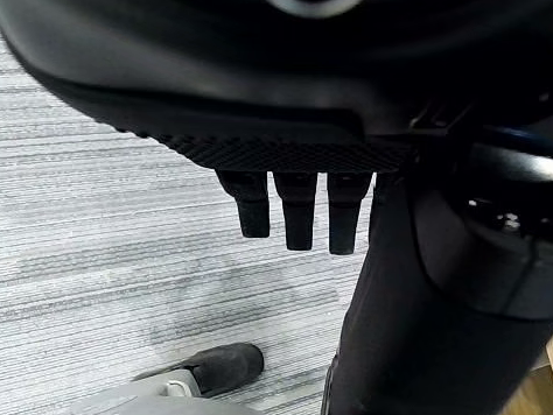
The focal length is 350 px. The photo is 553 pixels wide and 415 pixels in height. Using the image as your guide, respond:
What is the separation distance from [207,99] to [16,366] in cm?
57.3

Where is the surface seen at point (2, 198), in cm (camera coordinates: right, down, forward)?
(-35.2, -0.8, 52.6)

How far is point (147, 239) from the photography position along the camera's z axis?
534 millimetres

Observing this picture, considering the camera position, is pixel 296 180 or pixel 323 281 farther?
pixel 323 281

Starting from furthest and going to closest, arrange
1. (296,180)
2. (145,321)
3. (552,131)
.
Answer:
(145,321) → (296,180) → (552,131)

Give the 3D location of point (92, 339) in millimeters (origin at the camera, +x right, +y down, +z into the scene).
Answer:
(-238, 175, 495)

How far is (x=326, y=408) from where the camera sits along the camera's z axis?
9.6 centimetres

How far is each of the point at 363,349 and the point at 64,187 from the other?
0.564 meters

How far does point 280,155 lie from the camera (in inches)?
3.18

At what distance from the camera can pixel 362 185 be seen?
0.429 ft

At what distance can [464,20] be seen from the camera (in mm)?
41

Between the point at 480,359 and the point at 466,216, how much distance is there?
0.025m

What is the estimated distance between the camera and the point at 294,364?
51.9 centimetres

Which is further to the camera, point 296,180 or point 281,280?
point 281,280

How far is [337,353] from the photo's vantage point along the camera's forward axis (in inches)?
3.29

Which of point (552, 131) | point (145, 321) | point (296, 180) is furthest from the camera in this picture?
point (145, 321)

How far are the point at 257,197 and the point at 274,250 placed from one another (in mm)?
403

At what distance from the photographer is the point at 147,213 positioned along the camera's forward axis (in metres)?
0.544

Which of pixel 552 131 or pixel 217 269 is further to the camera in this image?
pixel 217 269

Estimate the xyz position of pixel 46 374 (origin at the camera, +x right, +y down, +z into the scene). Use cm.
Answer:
(-28.9, 21.4, 48.3)

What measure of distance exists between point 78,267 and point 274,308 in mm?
267

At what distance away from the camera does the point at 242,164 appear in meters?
0.091

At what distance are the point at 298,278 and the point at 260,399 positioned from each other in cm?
18.4
